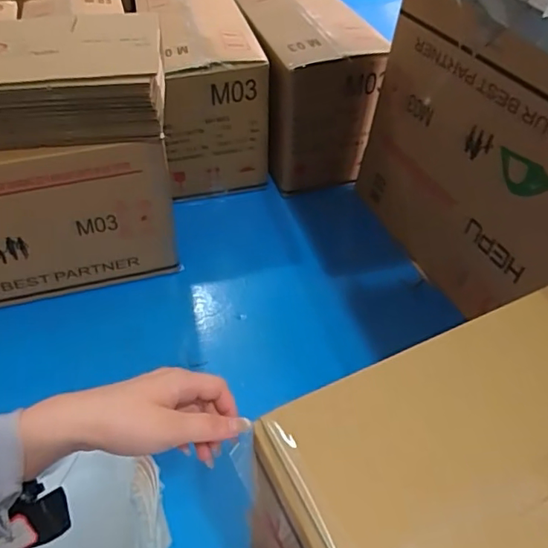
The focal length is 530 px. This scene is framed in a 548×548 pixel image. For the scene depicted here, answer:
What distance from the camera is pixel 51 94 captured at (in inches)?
31.85

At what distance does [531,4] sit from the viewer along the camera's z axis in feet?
1.55

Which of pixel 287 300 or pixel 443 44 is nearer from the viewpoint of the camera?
pixel 443 44

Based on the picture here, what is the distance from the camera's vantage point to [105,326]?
117.3 centimetres

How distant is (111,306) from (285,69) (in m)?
0.66

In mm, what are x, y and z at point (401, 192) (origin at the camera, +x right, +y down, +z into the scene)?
(297, -198, 1254)

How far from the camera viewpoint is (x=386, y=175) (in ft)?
4.27

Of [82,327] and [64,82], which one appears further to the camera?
[82,327]

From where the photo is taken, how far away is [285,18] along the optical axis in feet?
4.42

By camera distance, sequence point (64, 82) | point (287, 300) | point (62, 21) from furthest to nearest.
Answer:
point (287, 300) > point (62, 21) > point (64, 82)

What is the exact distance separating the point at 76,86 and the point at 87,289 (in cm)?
48.4

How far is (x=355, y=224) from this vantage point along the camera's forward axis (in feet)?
4.42

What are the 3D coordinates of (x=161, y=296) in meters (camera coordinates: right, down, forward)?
(-0.259, 0.046, 1.200)

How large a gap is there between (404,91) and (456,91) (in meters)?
0.16

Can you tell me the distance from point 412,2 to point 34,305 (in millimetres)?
1009

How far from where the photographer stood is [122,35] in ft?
2.97

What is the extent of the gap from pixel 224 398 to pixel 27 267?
2.571ft

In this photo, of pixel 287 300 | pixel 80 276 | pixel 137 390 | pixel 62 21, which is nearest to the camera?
pixel 137 390

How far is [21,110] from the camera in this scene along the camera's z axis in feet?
2.72

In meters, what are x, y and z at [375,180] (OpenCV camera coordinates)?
(0.255, -0.244, 1.345)

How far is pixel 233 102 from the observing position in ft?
3.94

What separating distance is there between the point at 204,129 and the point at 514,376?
37.10 inches

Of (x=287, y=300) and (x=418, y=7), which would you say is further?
(x=287, y=300)
